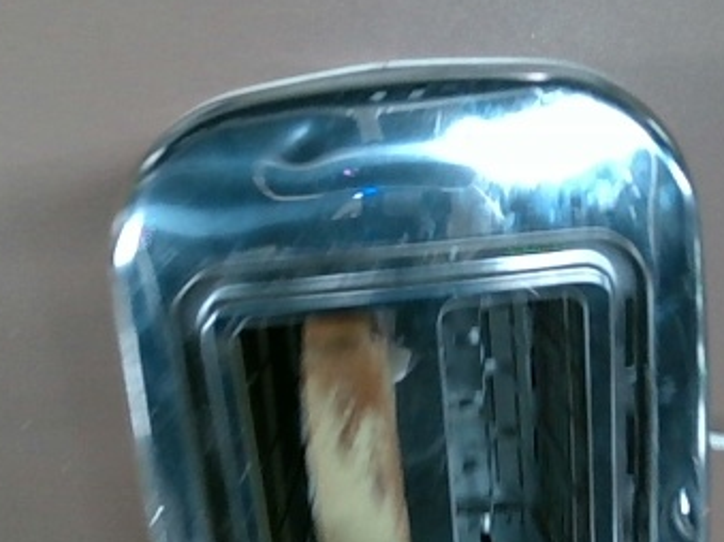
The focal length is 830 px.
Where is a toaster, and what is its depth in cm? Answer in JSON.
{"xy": [451, 242], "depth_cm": 19.8}
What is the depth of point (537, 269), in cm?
20.1
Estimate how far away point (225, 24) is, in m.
0.355
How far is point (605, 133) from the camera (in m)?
0.195
